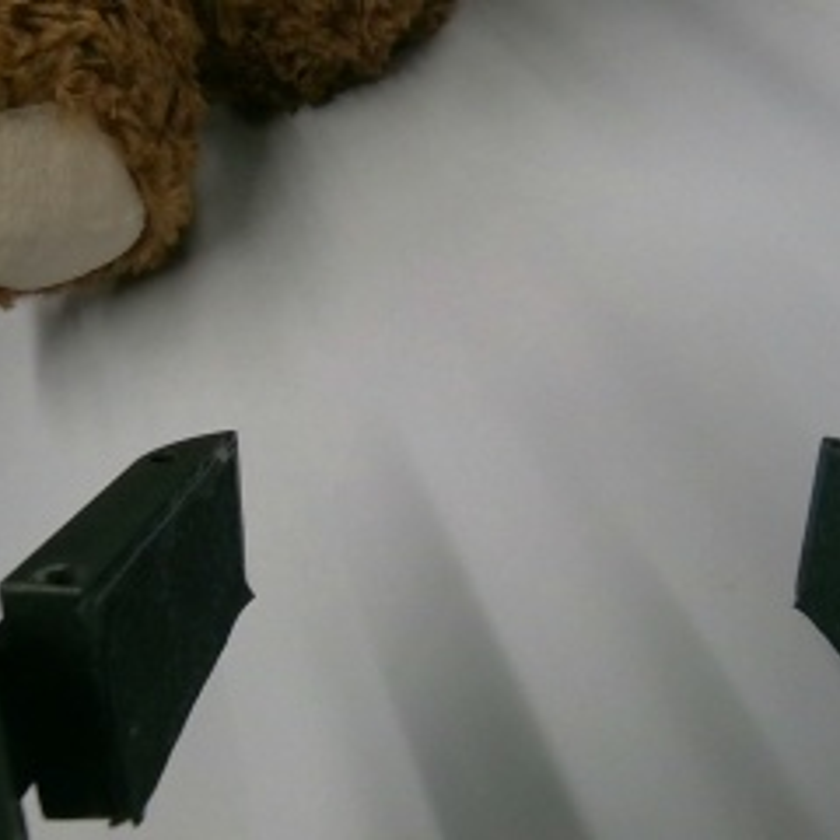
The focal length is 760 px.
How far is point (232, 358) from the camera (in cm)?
18.9
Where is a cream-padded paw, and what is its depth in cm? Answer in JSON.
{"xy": [29, 211], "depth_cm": 17.2}
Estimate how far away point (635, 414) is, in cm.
15.2
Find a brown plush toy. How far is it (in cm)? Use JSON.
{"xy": [19, 138], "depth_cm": 16.6}
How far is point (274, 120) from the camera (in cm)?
24.3
